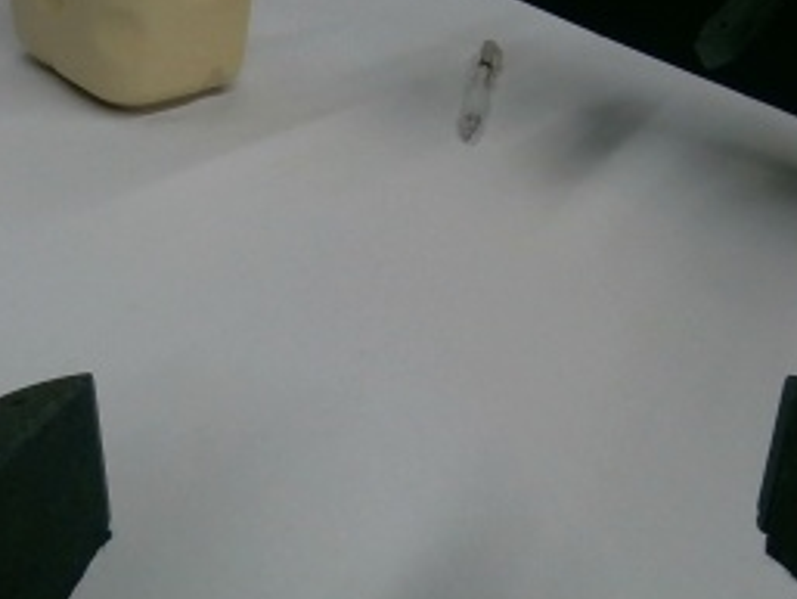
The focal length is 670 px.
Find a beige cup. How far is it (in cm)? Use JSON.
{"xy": [141, 38], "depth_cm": 26.3}
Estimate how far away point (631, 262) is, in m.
0.297
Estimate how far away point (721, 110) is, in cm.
48.5
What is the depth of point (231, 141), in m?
0.293
